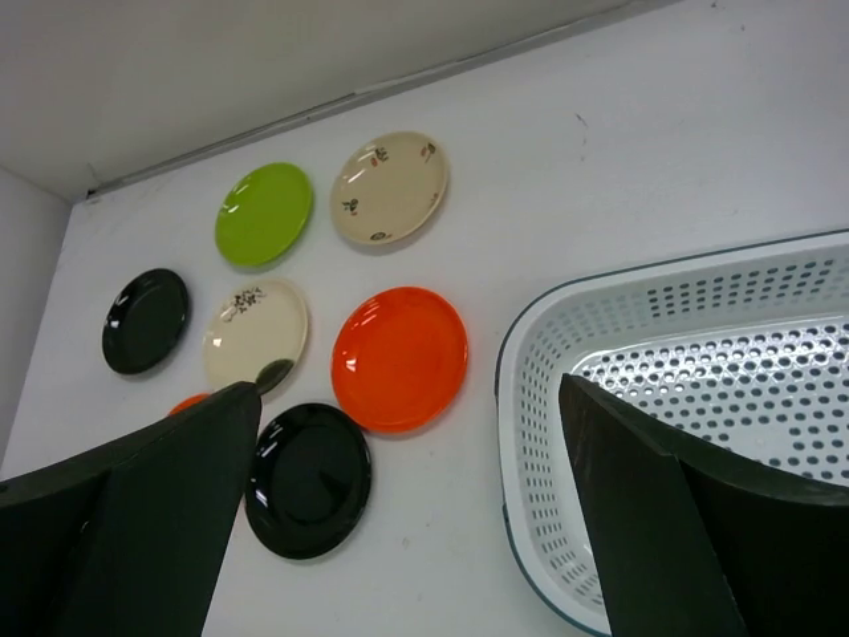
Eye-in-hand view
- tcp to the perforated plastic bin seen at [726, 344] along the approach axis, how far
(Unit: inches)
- 7.0 inches
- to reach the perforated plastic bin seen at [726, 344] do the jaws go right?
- Yes
